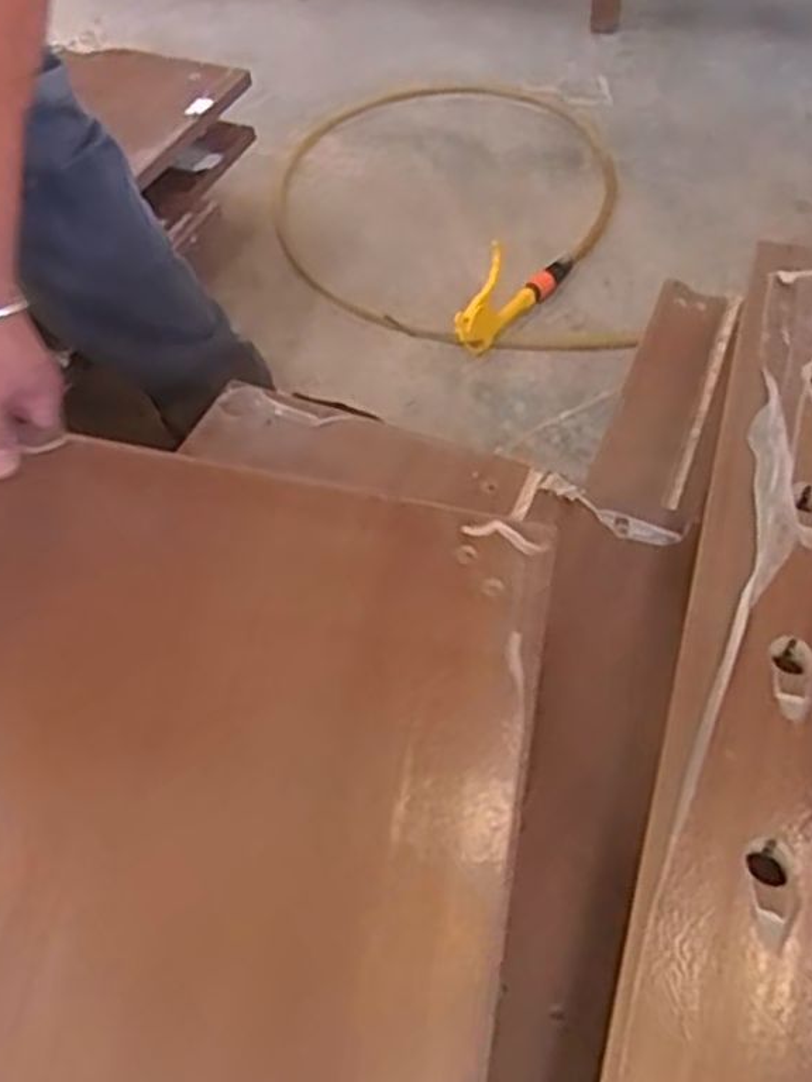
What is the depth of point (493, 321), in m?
1.067
